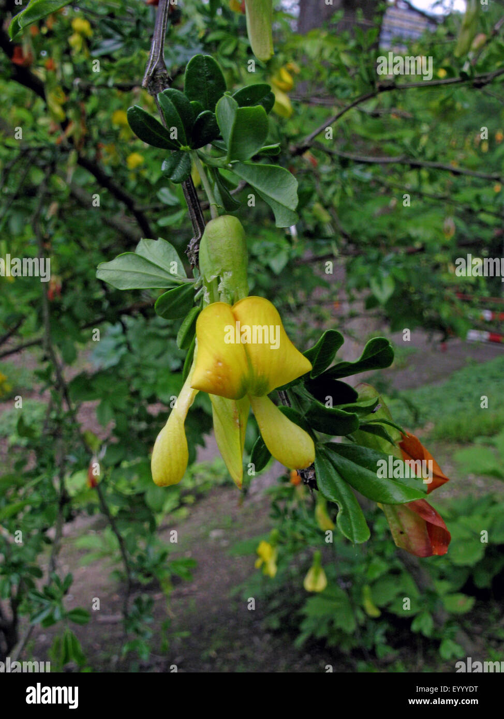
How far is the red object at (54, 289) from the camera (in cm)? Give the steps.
Endpoints: (55, 276), (52, 300)
Physical span ≈ 2.5 cm
Apparent span = sqrt((55 - 52)^2 + (300 - 276)^2) = 24 px
Focal length ≈ 1030 px
Depth = focal length * physical span / apparent span = 1030 * 2.5 / 24 = 107.3 cm
